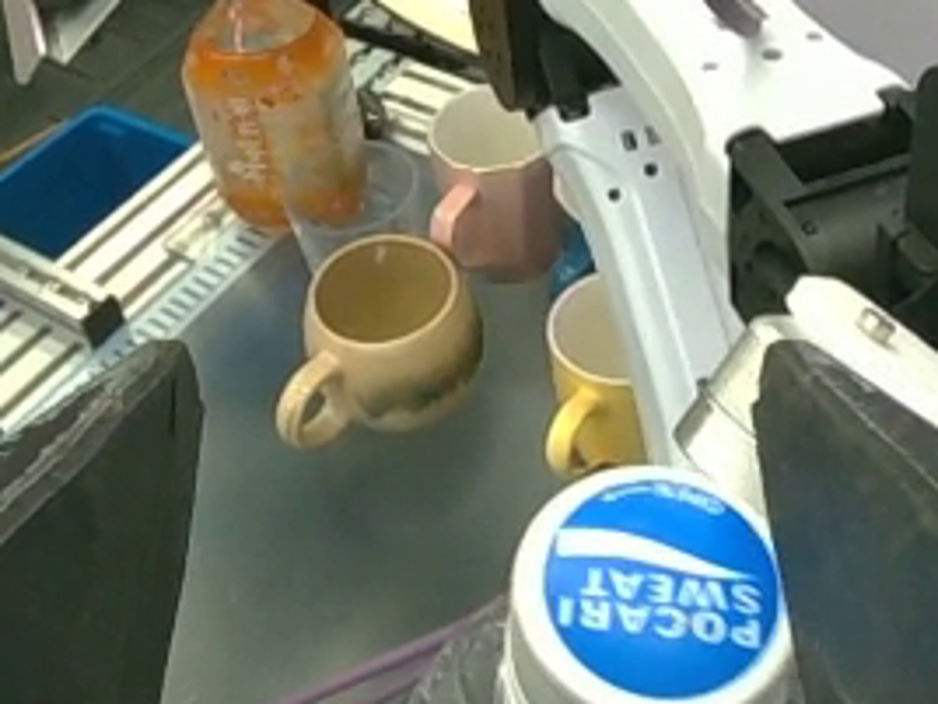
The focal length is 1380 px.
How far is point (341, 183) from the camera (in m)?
0.909
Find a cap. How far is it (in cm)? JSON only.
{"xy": [645, 667], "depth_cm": 13.2}
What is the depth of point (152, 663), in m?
0.127
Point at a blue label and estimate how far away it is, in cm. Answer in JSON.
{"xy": [659, 572], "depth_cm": 13.8}
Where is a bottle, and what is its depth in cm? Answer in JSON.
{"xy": [264, 75], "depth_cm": 85.2}
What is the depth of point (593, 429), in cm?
69.2
